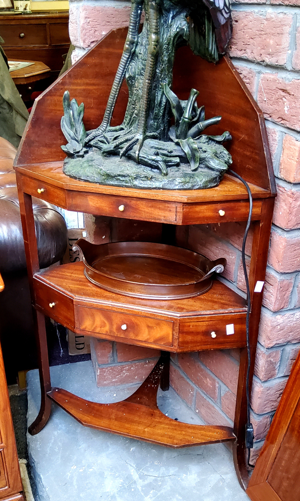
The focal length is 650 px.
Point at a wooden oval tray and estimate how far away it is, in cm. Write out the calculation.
Pixel: (148, 270)
Edges: (73, 249), (220, 271)
Apparent size = sqrt((220 - 73)**2 + (271 - 249)**2) = 149 px
Real size ~ 37.8 cm
Depth = focal length * real size / apparent size = 650 * 37.8 / 149 = 164.9 cm
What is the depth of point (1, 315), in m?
1.95
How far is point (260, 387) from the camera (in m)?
1.59
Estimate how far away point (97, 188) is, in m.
1.40
